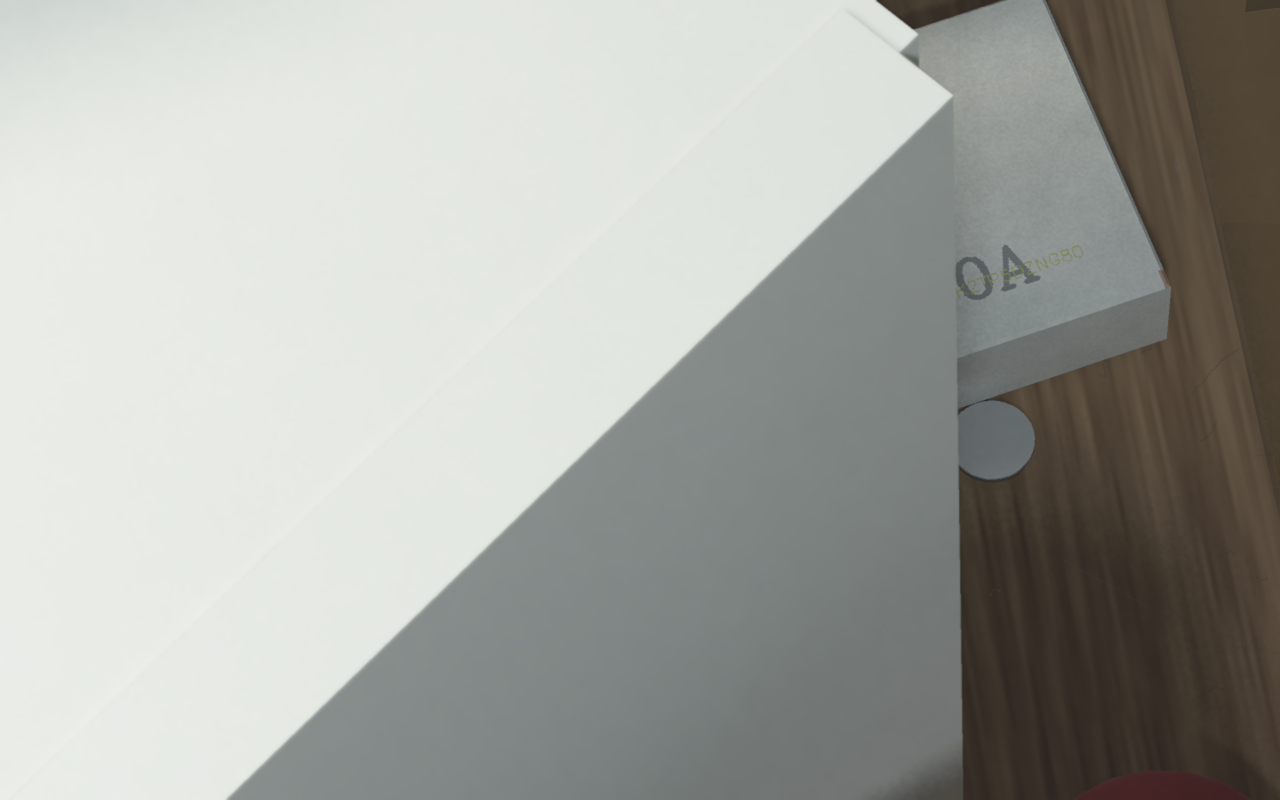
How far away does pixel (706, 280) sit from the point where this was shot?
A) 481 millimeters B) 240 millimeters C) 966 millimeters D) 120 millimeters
A
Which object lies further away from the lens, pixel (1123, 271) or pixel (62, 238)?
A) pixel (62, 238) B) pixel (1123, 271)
B
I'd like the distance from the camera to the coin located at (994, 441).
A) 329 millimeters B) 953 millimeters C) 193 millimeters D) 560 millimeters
B
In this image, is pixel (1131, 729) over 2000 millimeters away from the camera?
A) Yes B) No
B
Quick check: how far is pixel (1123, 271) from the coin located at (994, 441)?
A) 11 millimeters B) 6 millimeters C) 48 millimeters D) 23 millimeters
C
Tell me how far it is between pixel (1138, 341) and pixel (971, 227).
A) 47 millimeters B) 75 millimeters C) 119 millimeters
A
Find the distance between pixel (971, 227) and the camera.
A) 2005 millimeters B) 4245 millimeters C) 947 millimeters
C
